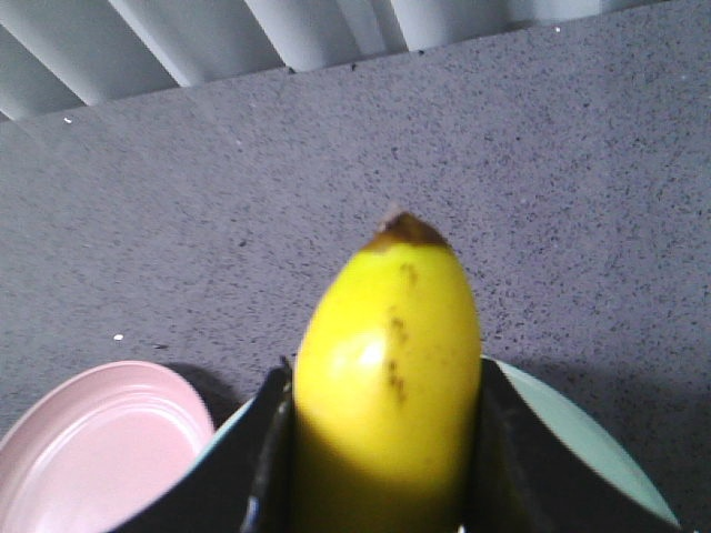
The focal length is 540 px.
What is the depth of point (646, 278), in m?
0.293
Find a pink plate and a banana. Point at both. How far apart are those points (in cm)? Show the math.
Pink plate: at (119, 432), depth ≈ 36.4 cm
Banana: at (389, 366), depth ≈ 8.5 cm
Gap in the image plane ≈ 19.3 cm
Depth gap = 36.4 - 8.5 = 27.9 cm
Distance = √(gap in the image plane² + depth gap²) = √(19.3² + 27.9²) = 33.9 cm
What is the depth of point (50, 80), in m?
0.628
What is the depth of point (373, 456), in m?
0.084
